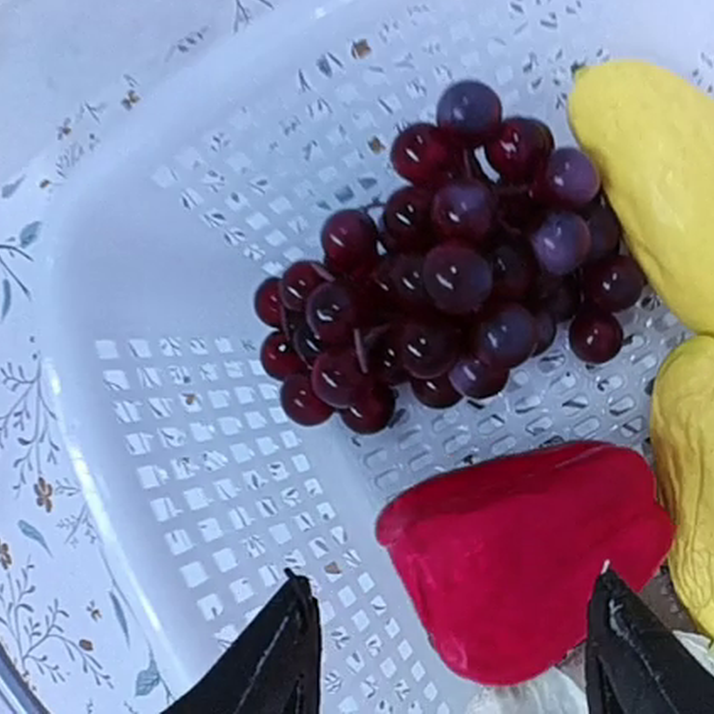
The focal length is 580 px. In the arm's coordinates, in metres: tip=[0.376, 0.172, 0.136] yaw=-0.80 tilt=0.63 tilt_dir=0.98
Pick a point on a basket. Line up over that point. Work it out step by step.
Basket: at (213, 495)
Going straight down, the gripper lands at: (481, 530)
Offset right in the image: about -0.082 m
Offset up in the image: about 0.007 m
Image right, in the arm's axes = (cos(yaw), sin(yaw)) = (cos(-0.80), sin(-0.80)) = (0.697, -0.717)
Image up, in the arm's axes = (-sin(yaw), cos(yaw)) = (0.717, 0.697)
Move = offset right * image right + offset up * image up = -0.082 * (0.697, -0.717) + 0.007 * (0.717, 0.697) = (-0.052, 0.064) m
Target = tip + move = (0.376, 0.172) + (-0.052, 0.064) = (0.324, 0.236) m
Length of the move = sqrt((-0.052)^2 + 0.064^2) = 0.082 m
Already lined up (within 0.02 m)? 0.082 >= 0.02, so no
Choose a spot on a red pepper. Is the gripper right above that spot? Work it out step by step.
Red pepper: at (502, 544)
Going straight down, the gripper lands at: (481, 530)
Offset right in the image: about 0.006 m
Offset up in the image: about -0.004 m
Image right, in the arm's axes = (cos(yaw), sin(yaw)) = (cos(-0.80), sin(-0.80)) = (0.697, -0.717)
Image up, in the arm's axes = (-sin(yaw), cos(yaw)) = (0.717, 0.697)
Move = offset right * image right + offset up * image up = 0.006 * (0.697, -0.717) + (-0.004) * (0.717, 0.697) = (0.001, -0.007) m
Target = tip + move = (0.376, 0.172) + (0.001, -0.007) = (0.377, 0.165) m
Length of the move = sqrt(0.001^2 + (-0.007)^2) = 0.007 m
Lined up (within 0.02 m)? 0.007 < 0.02, so yes
